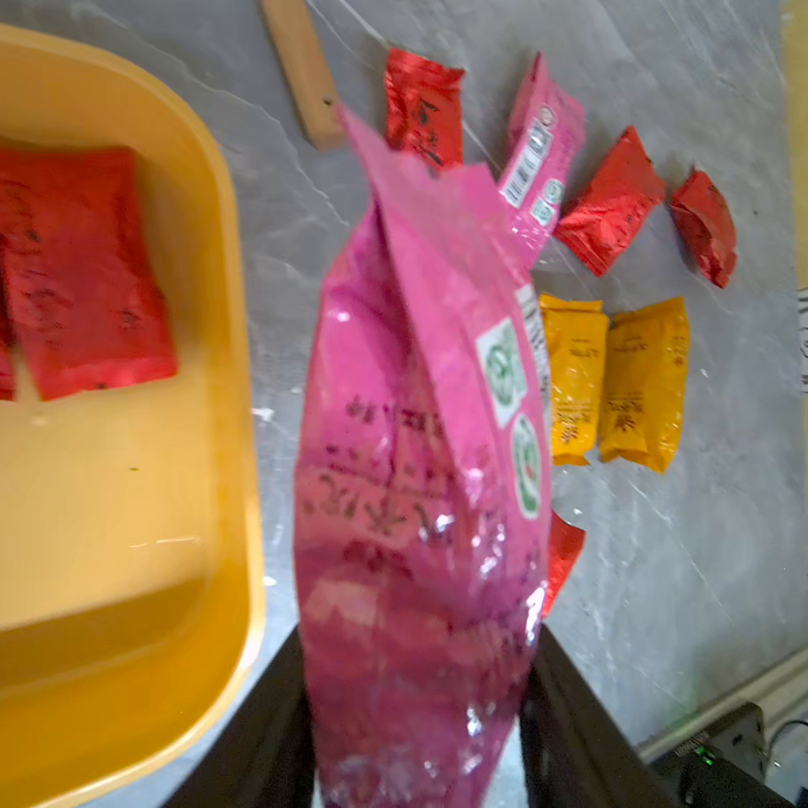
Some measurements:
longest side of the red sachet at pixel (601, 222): 9 centimeters.
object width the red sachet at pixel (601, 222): 5 centimeters.
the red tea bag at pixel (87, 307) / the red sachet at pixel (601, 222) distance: 32 centimeters.
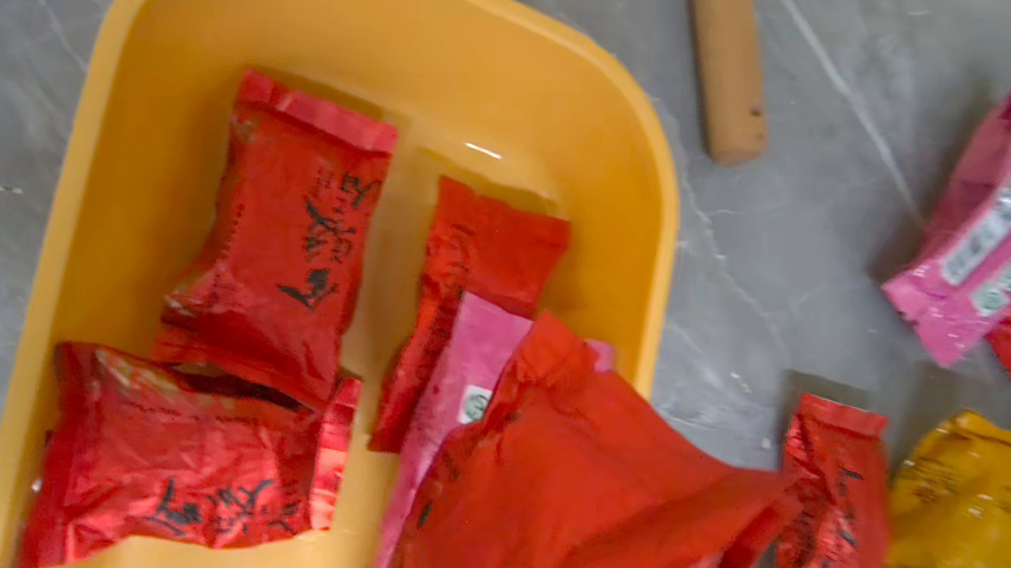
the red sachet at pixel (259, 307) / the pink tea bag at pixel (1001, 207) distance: 33 centimeters.
